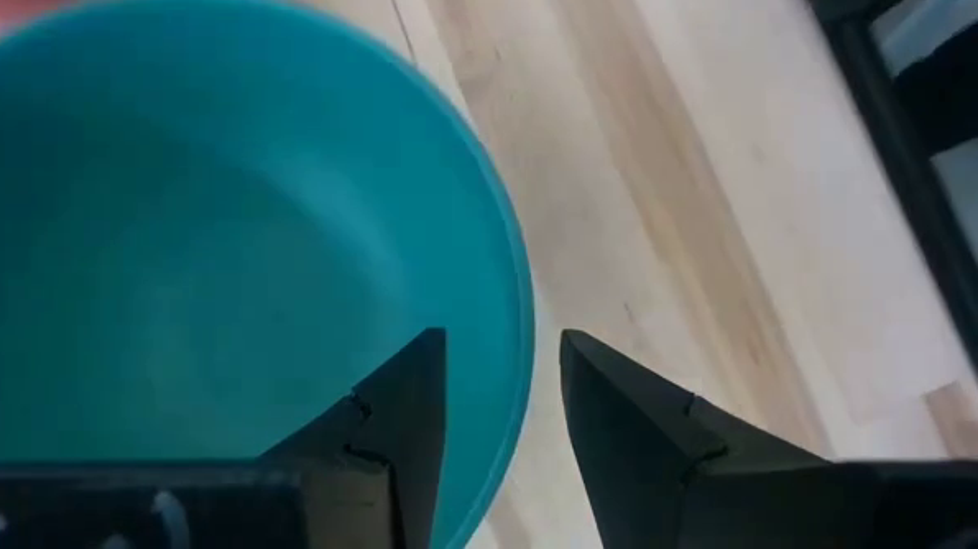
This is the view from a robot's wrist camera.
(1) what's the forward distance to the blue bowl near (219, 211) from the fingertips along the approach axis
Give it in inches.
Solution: 2.7 inches
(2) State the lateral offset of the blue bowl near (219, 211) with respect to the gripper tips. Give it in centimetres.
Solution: Left: 8.6 centimetres
